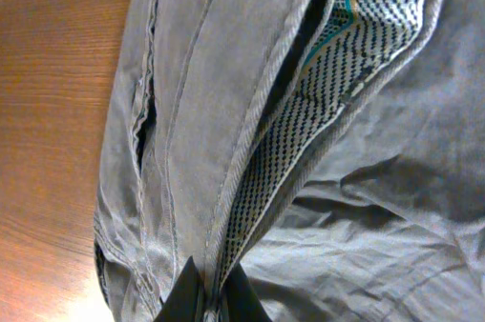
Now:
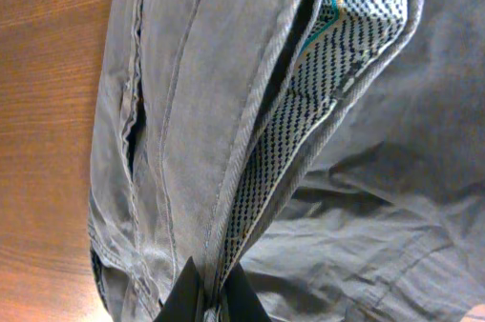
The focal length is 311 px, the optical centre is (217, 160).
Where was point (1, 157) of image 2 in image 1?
[20, 128]
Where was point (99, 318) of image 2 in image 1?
[100, 302]
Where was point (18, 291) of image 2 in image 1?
[21, 263]
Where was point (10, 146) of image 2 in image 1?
[32, 117]
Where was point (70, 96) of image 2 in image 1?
[99, 75]
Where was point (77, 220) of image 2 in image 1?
[90, 201]
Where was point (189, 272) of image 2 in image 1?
on the gripper
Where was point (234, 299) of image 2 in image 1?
on the gripper
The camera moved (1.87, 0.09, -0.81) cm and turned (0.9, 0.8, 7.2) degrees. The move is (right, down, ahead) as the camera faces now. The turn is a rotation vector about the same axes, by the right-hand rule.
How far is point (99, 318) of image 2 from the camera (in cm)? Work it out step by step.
Same point in image 1: (100, 302)
Lens distortion: small
Corrected for the turn = (100, 302) rotated by (-0.9, -0.8, -7.2) degrees = (113, 323)
Shift in x = 113 - 99 = 14 px
Pixels from centre = 113 - 217 = -104 px
Depth = (focal length * move right - pixels from centre * move ahead) / shift = (311 * 1.87 - (-104) * (-0.81)) / 14 = (581.57 - 84.24) / 14 = 497.33 / 14 = 35.5 cm
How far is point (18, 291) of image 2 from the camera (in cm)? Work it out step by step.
Same point in image 1: (21, 263)
Lens distortion: small
Corrected for the turn = (21, 263) rotated by (-0.9, -0.8, -7.2) degrees = (29, 294)
Shift in x = 29 - 18 = 11 px
Pixels from centre = 29 - 217 = -188 px
Depth = (focal length * move right - pixels from centre * move ahead) / shift = (311 * 1.87 - (-188) * (-0.81)) / 11 = (581.57 - 152.28) / 11 = 429.29 / 11 = 39.0 cm
